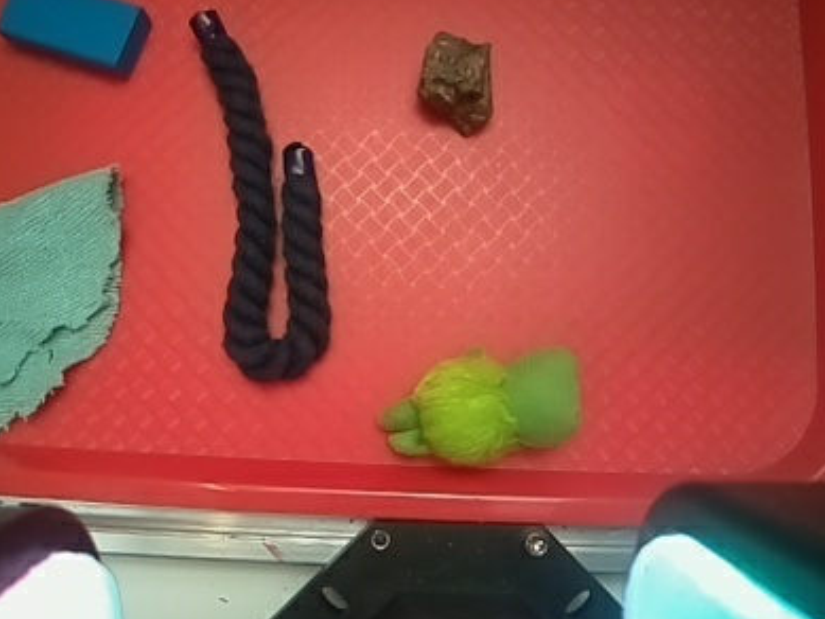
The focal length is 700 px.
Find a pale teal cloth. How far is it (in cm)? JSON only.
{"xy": [5, 295], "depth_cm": 31.8}
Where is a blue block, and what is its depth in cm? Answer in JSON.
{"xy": [77, 22], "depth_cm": 32.5}
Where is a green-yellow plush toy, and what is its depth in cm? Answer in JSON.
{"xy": [488, 408], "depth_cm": 28.9}
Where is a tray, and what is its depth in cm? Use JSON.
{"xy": [660, 291], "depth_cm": 32.1}
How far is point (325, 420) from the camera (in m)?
0.317
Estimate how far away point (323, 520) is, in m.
0.312
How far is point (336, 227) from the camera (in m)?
0.325
